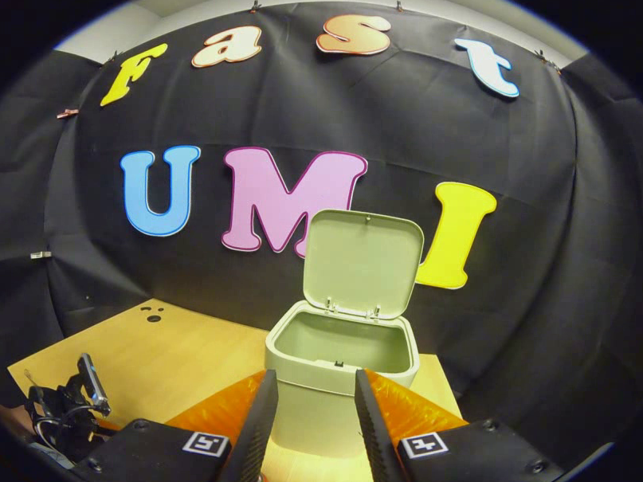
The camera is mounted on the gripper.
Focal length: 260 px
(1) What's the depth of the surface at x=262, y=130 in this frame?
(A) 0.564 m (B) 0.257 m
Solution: (A) 0.564 m
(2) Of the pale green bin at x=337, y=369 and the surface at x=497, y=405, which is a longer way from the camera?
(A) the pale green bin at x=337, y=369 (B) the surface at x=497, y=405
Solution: (B) the surface at x=497, y=405
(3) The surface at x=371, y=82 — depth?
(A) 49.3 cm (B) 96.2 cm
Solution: (A) 49.3 cm
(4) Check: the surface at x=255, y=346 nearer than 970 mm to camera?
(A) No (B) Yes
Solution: (B) Yes
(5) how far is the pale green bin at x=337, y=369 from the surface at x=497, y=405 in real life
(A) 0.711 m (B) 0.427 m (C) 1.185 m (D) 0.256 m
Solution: (A) 0.711 m
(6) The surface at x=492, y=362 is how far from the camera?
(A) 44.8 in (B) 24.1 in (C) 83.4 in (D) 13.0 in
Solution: (B) 24.1 in
